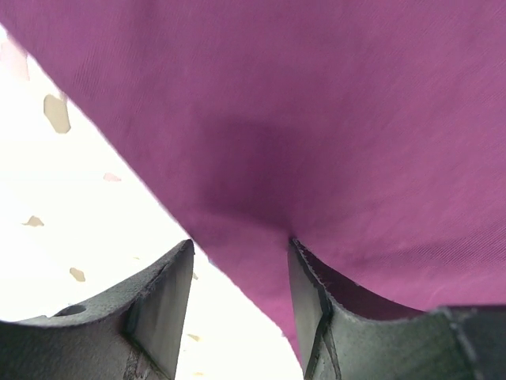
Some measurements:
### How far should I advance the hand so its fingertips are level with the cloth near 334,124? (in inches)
around 0.5 inches

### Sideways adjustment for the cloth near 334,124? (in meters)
0.036 meters right

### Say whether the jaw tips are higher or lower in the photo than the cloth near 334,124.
lower

